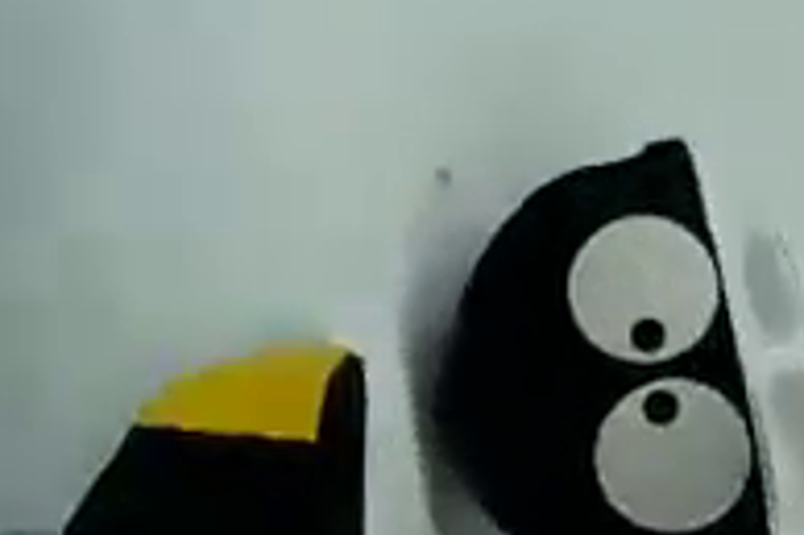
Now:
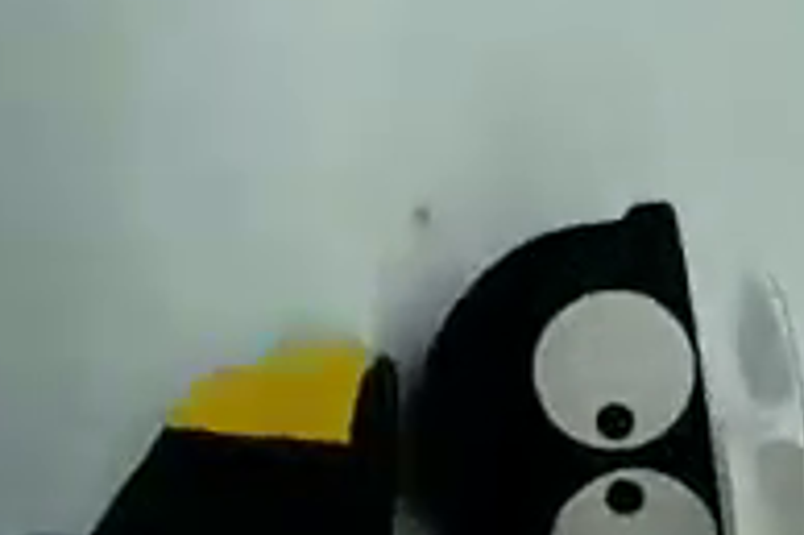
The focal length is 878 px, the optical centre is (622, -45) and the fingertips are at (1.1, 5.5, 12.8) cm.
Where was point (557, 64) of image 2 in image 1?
[559, 42]
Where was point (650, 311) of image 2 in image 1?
[674, 232]
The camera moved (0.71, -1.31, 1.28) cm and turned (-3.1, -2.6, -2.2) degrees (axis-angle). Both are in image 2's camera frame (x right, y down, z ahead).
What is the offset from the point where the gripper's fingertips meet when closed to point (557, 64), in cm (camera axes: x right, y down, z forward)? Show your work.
Match in image 1: (559, 42)
Lens distortion: small
Corrected for the turn = (559, 42) rotated by (3.1, 2.6, 2.2) degrees = (597, -8)
Parallax in y = -8 − 64 = -72 px
Pixels from centre = -8 − (-45) = 37 px
Depth = (focal length × move down − pixels from centre × move ahead) / parallax = (878 × (-1.31) − 37 × 1.28) / (-72) = (-1150.18 − 47.36) / (-72) = -1197.54 / (-72) = 16.6 cm
Right of the camera = (x − centre x) × depth / focal length = (557 − 622) × 16.6 / 878 = -1.2 cm
Down from the camera = (y − centre y) × depth / focal length = (64 − (-45)) × 16.6 / 878 = 2.1 cm
From the fingertips = (right, down, depth) − fingertips = (-1.2, 2.1, 16.6) − (1.1, 5.5, 12.8) = (-2.3, -3.4, 3.8) cm
Between the fingers? no
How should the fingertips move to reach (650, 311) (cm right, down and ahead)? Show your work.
Match in image 1: (674, 232)
Lens distortion: too large to triangulate
Estimated depth ≈ 10.9 cm
Right of the camera ≈ 0.4 cm
Down from the camera ≈ 4.7 cm
From the fingertips = (right, down, depth) − fingertips = (0.4, 4.7, 10.9) − (1.1, 5.5, 12.8) = (-0.7, -0.8, -1.9) cm
Between the fingers? yes
